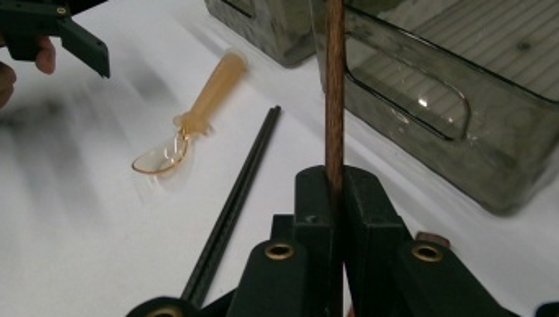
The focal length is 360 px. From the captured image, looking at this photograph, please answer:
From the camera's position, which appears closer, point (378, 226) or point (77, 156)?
point (378, 226)

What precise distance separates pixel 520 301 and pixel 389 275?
0.391 feet

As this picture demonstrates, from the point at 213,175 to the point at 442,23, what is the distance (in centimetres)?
21.6

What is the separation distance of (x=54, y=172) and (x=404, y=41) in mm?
255

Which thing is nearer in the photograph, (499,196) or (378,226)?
(378,226)

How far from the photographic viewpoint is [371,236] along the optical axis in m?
0.070

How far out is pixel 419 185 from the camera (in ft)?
0.633

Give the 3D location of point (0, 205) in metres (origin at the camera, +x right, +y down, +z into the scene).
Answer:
(-0.197, 0.033, 0.258)

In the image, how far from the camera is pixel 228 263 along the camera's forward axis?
0.189 m

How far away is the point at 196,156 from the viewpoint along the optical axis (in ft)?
0.805

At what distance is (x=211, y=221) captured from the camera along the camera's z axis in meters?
0.209

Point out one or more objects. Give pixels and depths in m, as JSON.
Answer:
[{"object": "brown chopstick", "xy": [332, 71], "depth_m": 0.097}]

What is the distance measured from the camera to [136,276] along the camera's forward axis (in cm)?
19.7

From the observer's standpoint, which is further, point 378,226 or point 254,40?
point 254,40

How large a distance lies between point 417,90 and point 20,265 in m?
0.274

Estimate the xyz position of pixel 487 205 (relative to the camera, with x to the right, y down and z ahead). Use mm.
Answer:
(105, 23, 172)

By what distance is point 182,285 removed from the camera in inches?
7.37

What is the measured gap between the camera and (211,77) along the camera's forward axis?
27.7cm
